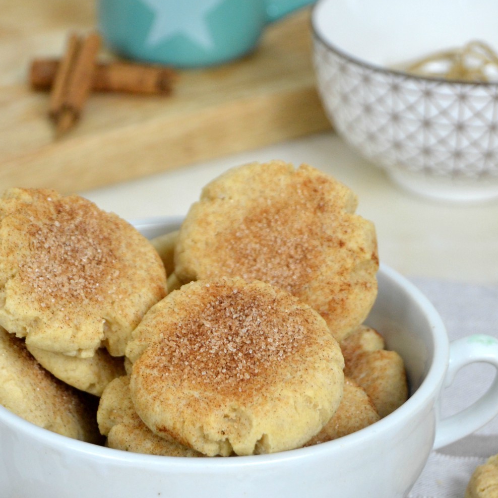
### Find the depth of the bowl rim at x=204, y=462.
1) 37.6 cm
2) 12.7 cm
3) 21.9 cm
1)

### How far away does the cinnamon stick at x=108, y=77 sit from the point where this was shot?
1) 122.5 cm
2) 68.6 cm
2)

### depth from camera for pixel x=474, y=60
1) 169.2 cm
2) 262.9 cm
3) 108.9 cm
4) 70.1 cm
4)

### distance from camera to pixel x=107, y=113?
1) 32.6 cm
2) 67.2 cm
2)

### How far would I have to move to get from the cinnamon stick at x=108, y=77 to the bowl rim at x=204, y=462 in a straight line?
1) 34.6 cm
2) 13.3 cm
3) 21.5 cm
1)

### Compare pixel x=221, y=453 with pixel x=303, y=69: which one is closer to the camera?
1) pixel x=303, y=69
2) pixel x=221, y=453
2)

